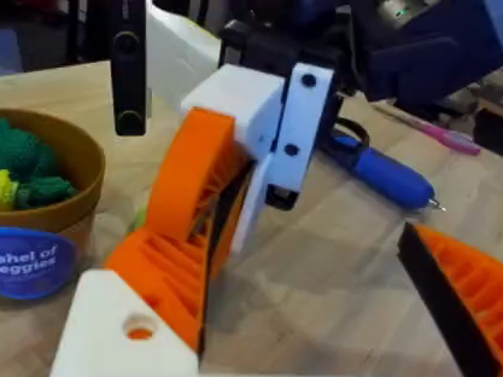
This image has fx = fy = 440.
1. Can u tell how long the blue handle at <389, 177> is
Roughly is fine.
Measured along its longest side, the blue handle at <389, 177> is about 10 cm.
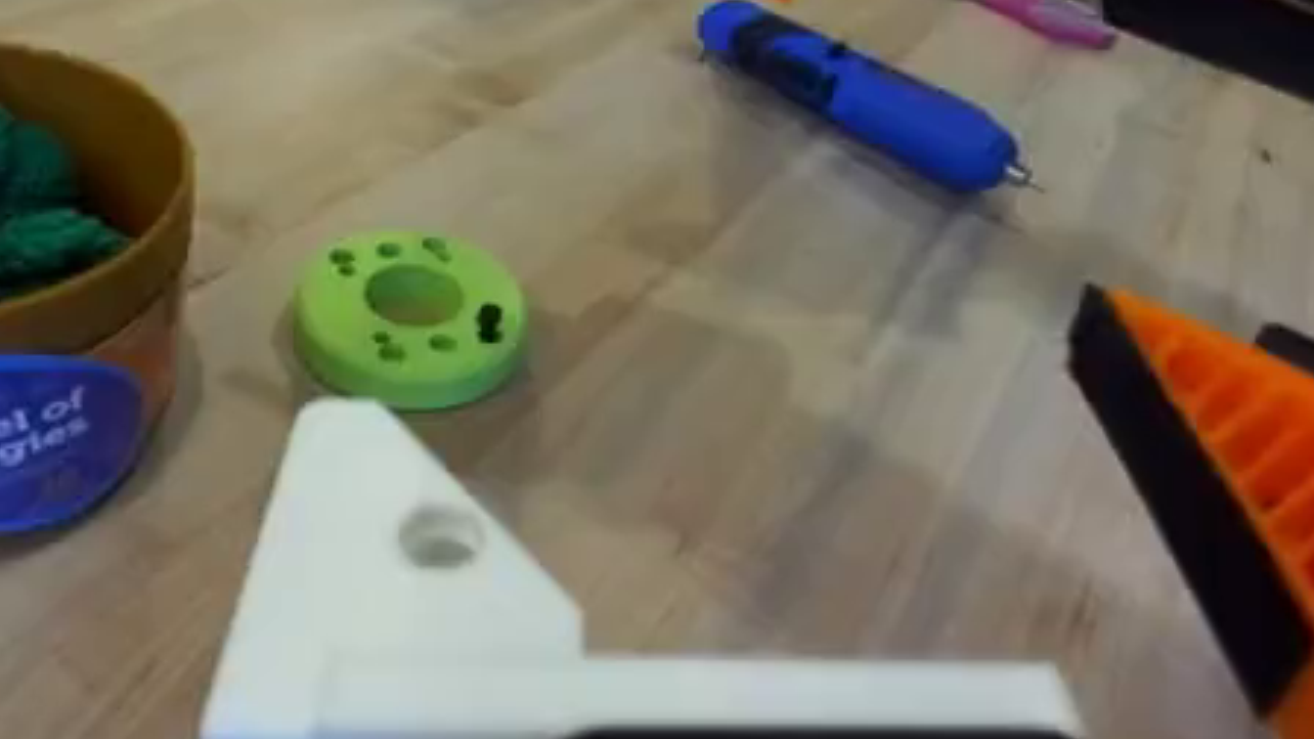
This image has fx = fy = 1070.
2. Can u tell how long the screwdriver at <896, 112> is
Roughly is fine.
Measured along its longest side, the screwdriver at <896, 112> is about 22 cm.
